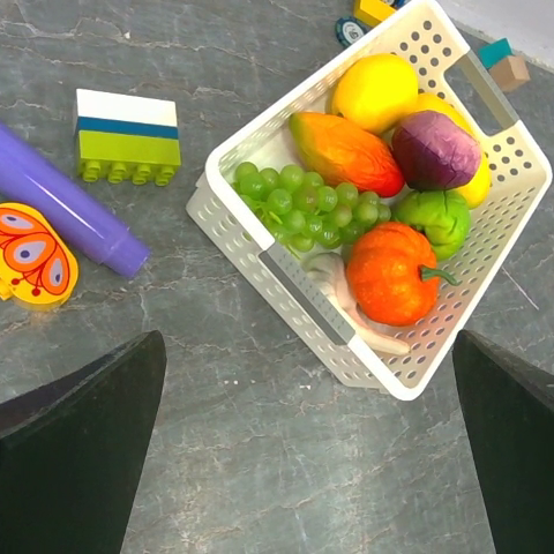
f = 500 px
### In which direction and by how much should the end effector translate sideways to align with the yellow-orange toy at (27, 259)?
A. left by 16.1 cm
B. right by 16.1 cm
A

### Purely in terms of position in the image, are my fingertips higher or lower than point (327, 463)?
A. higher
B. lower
A

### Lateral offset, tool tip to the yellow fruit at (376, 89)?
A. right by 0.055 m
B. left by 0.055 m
A

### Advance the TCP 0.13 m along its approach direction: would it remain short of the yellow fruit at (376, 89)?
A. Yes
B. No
A

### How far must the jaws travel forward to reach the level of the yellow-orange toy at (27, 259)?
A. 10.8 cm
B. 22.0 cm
A

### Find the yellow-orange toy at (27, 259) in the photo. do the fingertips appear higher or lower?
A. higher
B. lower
B

